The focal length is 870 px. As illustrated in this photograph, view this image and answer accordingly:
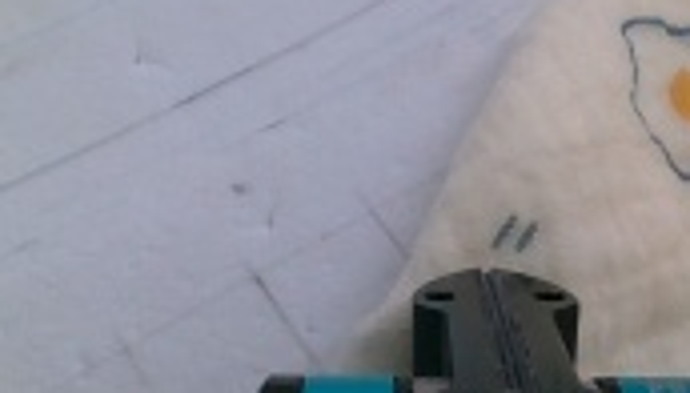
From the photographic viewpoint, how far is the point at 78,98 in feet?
0.455

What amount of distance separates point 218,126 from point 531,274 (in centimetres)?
5.6

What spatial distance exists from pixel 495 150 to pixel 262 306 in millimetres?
38

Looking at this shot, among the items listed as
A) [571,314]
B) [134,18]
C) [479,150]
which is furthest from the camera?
[134,18]

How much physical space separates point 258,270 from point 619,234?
4.9cm

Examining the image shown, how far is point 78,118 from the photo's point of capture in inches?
5.37

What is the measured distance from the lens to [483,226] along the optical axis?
0.108m

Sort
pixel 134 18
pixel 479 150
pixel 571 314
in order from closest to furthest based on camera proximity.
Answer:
1. pixel 571 314
2. pixel 479 150
3. pixel 134 18

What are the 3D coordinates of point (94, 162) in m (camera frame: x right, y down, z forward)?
(-0.036, -0.005, 0.132)

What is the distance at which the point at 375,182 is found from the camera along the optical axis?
0.130 meters

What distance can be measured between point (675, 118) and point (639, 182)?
0.053 feet

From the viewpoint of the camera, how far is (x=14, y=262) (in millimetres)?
122

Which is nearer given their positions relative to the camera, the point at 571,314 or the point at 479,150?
the point at 571,314

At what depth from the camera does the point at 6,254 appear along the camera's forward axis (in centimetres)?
12.3

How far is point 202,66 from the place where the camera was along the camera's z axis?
14.2 centimetres

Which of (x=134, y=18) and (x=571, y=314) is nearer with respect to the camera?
(x=571, y=314)

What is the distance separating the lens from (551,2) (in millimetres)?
146

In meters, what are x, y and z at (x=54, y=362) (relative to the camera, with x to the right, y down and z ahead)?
(-0.038, 0.022, 0.114)

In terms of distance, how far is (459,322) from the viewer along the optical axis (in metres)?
0.089

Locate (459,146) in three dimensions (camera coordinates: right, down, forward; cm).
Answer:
(1.7, -0.7, 12.9)

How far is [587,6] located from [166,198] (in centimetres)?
7.1

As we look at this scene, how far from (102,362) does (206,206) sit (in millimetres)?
27
